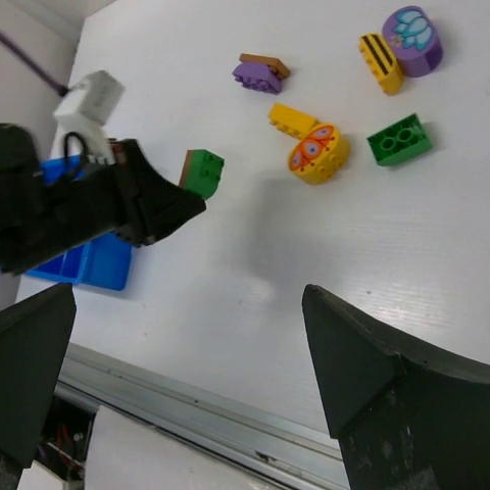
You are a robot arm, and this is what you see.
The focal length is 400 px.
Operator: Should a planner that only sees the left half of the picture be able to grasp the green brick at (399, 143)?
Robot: no
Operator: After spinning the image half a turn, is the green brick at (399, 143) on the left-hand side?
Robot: yes
